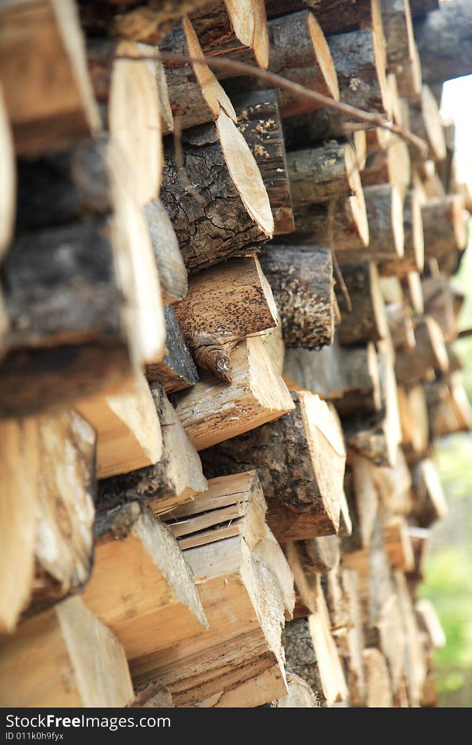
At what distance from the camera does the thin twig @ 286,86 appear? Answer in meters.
Roughly 0.955 m
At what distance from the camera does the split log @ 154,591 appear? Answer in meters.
Roughly 1.025 m
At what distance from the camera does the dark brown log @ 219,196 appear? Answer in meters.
Roughly 1.139 m
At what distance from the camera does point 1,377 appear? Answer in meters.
Roughly 0.771 m
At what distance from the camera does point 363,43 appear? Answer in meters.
Roughly 1.462 m
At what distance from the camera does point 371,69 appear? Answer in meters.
Roughly 1.463 m
